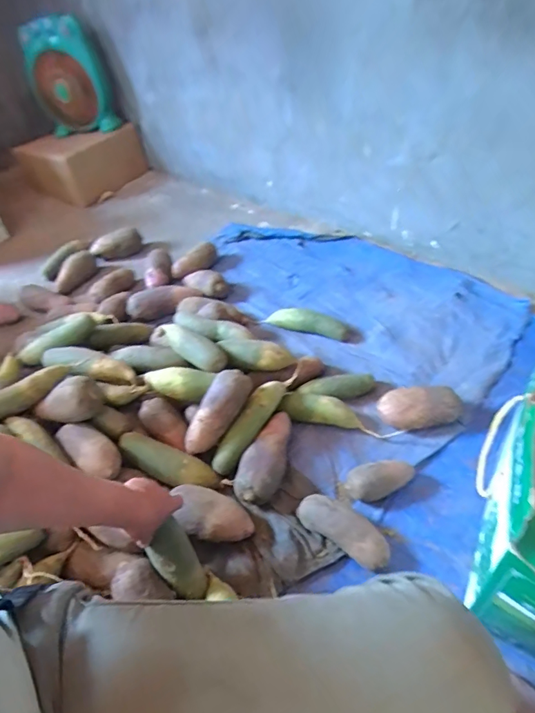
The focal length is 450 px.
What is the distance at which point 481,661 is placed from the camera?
0.787 feet

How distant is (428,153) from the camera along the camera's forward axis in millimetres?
1026

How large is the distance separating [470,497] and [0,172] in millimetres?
1700

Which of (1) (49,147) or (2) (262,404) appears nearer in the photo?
(2) (262,404)

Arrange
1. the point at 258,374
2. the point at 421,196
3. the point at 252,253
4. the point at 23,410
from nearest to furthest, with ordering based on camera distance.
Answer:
the point at 23,410, the point at 258,374, the point at 421,196, the point at 252,253

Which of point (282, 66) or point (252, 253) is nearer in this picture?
point (282, 66)

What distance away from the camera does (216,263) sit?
1291mm

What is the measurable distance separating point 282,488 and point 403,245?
0.77 meters

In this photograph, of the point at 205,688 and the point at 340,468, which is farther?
the point at 340,468

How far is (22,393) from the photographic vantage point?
2.540 feet

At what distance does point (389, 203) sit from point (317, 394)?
0.60 meters

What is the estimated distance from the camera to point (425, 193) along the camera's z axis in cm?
110.8

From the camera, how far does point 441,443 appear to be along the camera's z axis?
852 millimetres

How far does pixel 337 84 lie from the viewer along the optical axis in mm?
1088

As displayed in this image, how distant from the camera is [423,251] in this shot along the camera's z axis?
1.21 metres

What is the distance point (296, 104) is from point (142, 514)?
1121mm

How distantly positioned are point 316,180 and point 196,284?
48.8 cm

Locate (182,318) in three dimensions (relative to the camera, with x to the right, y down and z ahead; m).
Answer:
(-0.189, -0.085, 1.008)

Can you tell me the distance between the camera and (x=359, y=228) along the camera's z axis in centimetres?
129.6

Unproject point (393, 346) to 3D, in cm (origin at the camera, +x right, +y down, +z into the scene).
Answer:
(28.4, -2.3, 102.0)

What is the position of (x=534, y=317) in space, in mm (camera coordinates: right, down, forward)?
(597, -87, 1011)

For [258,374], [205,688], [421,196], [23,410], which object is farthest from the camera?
[421,196]

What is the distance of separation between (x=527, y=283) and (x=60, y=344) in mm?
1035
